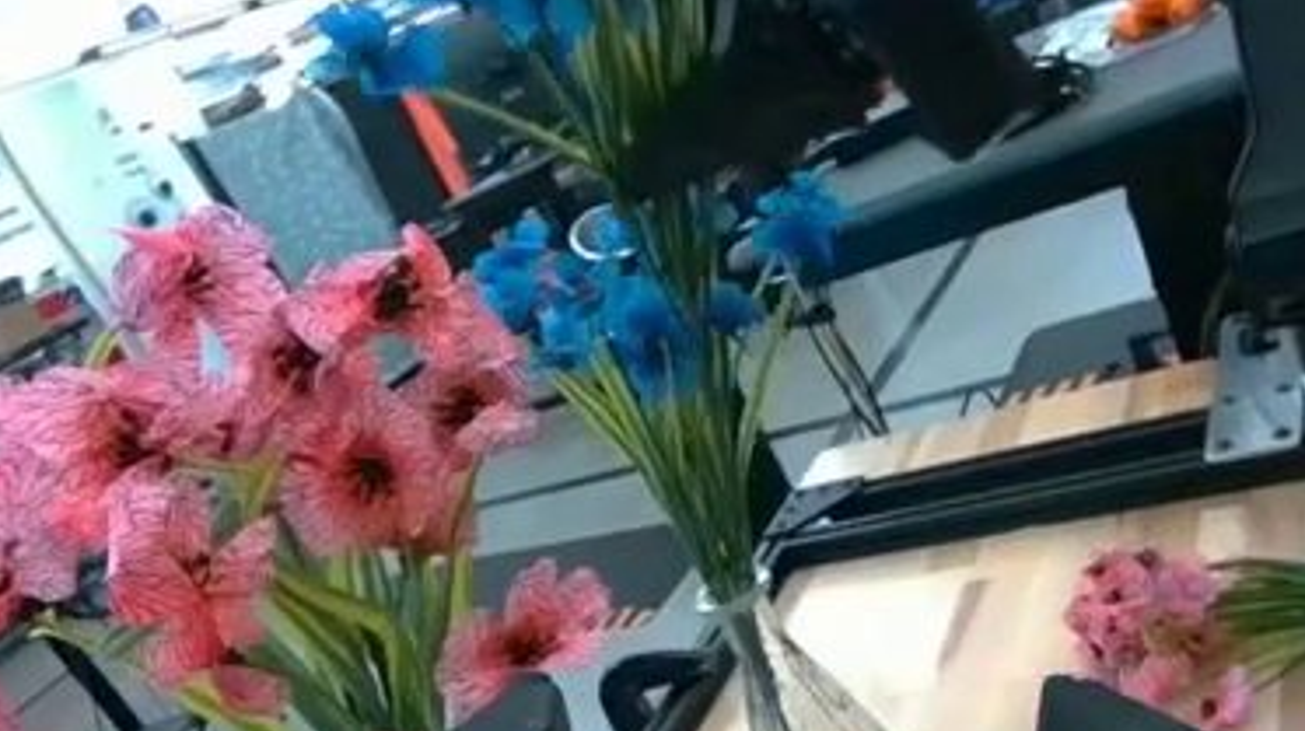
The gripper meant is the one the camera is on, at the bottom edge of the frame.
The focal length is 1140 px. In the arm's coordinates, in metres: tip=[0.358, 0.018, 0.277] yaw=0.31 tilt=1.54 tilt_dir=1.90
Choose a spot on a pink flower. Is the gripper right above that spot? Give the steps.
Pink flower: at (544, 638)
Where the gripper would land: below the picture
Offset right in the picture ~ -0.053 m
Offset up in the picture ~ 0.091 m
Picture right, in the arm's axes = (cos(yaw), sin(yaw)) = (cos(0.31), sin(0.31)) = (0.952, 0.305)
Picture up, in the arm's axes = (-sin(yaw), cos(yaw)) = (-0.305, 0.952)
Move = offset right * picture right + offset up * picture up = -0.053 * (0.952, 0.305) + 0.091 * (-0.305, 0.952) = (-0.078, 0.070) m
New position = tip + move = (0.358, 0.018) + (-0.078, 0.070) = (0.280, 0.088) m
Distance to move = sqrt((-0.078)**2 + 0.070**2) = 0.105 m
Lined up (within 0.02 m)? 0.105 >= 0.02, so no
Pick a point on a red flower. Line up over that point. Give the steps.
Red flower: at (365, 484)
Where the gripper would land: below the picture
Offset right in the picture ~ -0.068 m
Offset up in the picture ~ 0.092 m
Picture right, in the arm's axes = (cos(yaw), sin(yaw)) = (cos(0.31), sin(0.31)) = (0.952, 0.305)
Picture up, in the arm's axes = (-sin(yaw), cos(yaw)) = (-0.305, 0.952)
Move = offset right * picture right + offset up * picture up = -0.068 * (0.952, 0.305) + 0.092 * (-0.305, 0.952) = (-0.093, 0.067) m
New position = tip + move = (0.358, 0.018) + (-0.093, 0.067) = (0.265, 0.085) m
Distance to move = sqrt((-0.093)**2 + 0.067**2) = 0.115 m
Lined up before moving (within 0.02 m)? 0.115 >= 0.02, so no
